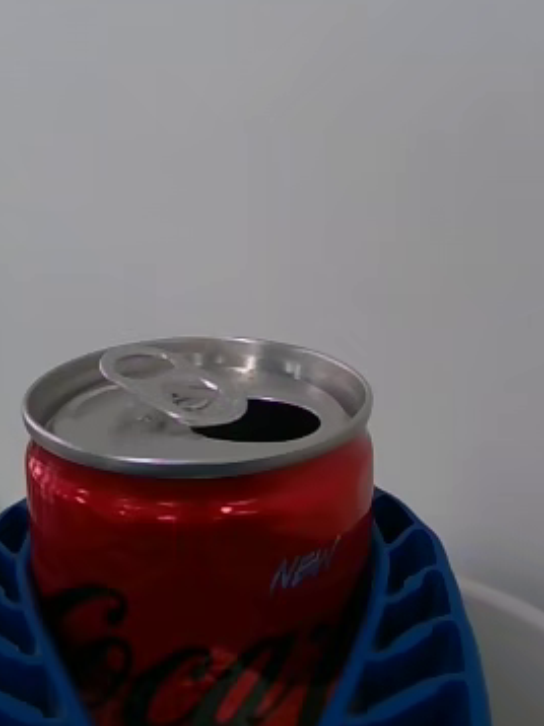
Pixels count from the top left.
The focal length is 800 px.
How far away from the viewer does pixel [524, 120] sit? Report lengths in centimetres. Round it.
approximately 20 cm
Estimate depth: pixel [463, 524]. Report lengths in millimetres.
approximately 276 mm
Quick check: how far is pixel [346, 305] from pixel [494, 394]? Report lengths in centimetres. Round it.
approximately 5 cm
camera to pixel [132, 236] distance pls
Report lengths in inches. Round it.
approximately 13 in
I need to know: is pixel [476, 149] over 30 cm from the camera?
no
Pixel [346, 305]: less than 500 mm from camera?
yes
